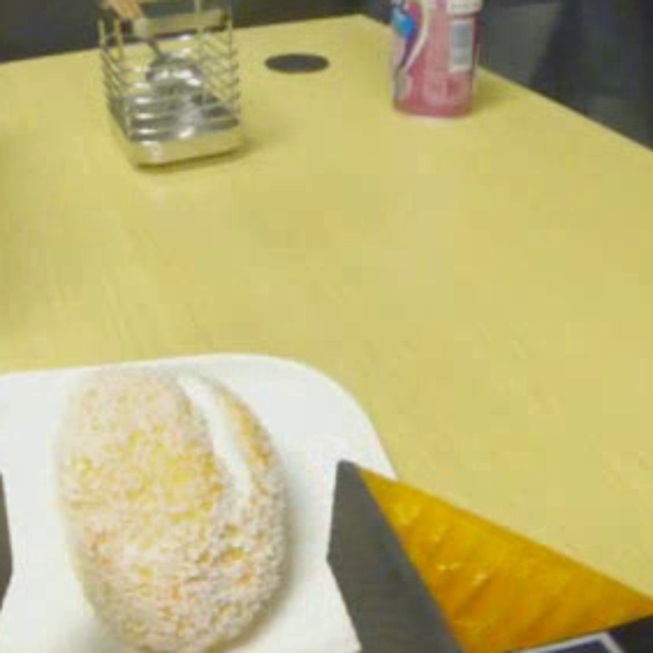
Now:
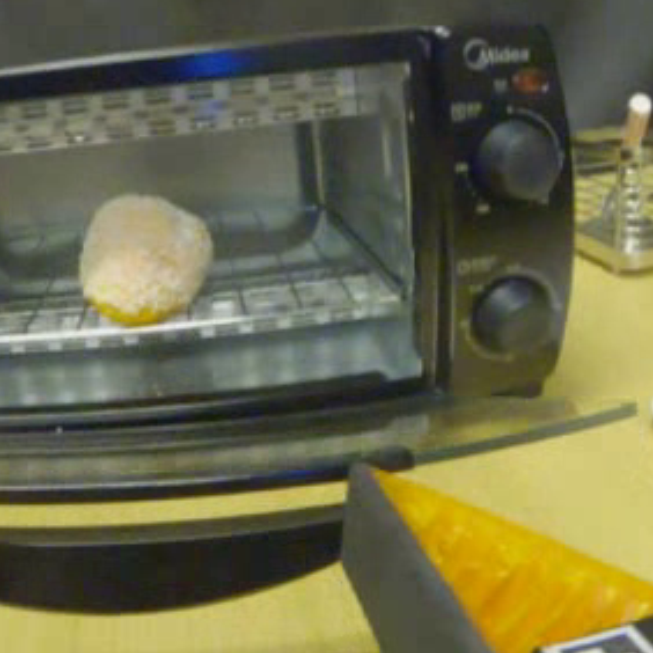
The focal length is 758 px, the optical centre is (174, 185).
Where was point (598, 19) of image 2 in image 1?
out of view
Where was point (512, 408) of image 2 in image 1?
out of view
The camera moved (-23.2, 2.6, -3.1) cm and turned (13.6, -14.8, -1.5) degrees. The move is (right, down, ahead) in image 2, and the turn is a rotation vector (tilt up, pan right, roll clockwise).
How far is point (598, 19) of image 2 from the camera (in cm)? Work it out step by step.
Same point in image 1: out of view, so can't triangulate
Depth ~ 75.0 cm
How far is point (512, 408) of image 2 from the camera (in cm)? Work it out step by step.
Same point in image 1: out of view, so can't triangulate
Depth ~ 32.2 cm
